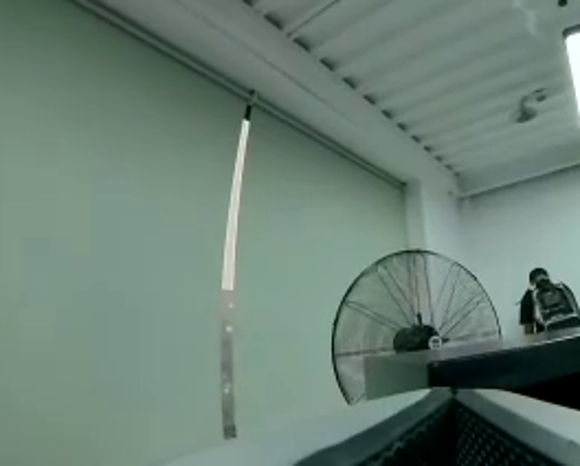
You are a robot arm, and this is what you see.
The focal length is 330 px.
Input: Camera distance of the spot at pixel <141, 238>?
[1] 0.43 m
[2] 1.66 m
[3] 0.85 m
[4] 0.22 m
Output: [2] 1.66 m
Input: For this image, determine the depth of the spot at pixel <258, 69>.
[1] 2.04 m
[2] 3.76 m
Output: [1] 2.04 m
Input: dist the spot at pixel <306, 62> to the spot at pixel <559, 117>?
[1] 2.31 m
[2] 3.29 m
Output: [1] 2.31 m
